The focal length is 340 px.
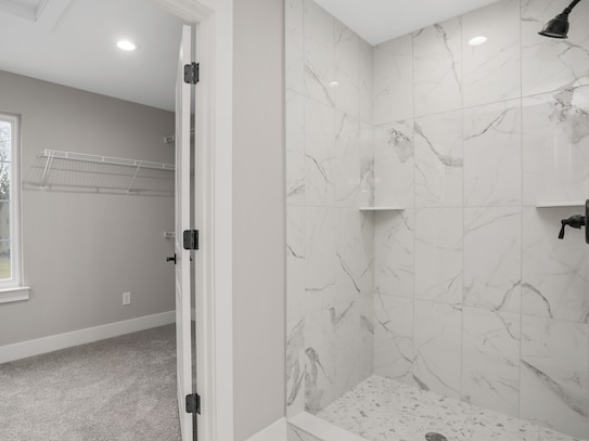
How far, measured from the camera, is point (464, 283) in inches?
84.4

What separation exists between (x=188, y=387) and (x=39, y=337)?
2.33 meters

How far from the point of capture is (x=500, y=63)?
6.60ft

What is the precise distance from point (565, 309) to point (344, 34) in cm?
204

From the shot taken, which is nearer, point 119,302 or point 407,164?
point 407,164

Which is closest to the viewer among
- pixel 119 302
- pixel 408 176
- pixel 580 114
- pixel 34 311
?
pixel 580 114

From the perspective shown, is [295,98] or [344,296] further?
[344,296]

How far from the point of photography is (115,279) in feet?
11.5

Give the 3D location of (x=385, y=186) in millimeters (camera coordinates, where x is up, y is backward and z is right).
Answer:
(240, -2452, 648)

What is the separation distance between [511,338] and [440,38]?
1878 millimetres

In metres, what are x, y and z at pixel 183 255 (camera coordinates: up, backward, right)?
(-0.16, -1.53, -0.51)

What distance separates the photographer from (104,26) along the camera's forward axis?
2189 mm

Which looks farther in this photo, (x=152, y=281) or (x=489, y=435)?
(x=152, y=281)

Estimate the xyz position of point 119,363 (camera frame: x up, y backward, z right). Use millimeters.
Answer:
(-1207, -2792, -1474)

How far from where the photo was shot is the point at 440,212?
7.30ft

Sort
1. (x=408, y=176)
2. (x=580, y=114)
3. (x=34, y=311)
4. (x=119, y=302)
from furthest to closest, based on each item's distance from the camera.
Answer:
(x=119, y=302) → (x=34, y=311) → (x=408, y=176) → (x=580, y=114)

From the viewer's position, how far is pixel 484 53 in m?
2.06

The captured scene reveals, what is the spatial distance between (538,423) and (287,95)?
7.34ft

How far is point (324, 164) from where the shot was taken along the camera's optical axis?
6.74 feet

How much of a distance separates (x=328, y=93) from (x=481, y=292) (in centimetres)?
152

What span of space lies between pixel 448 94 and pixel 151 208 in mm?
3138

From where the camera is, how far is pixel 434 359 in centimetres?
225

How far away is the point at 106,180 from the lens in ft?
11.3
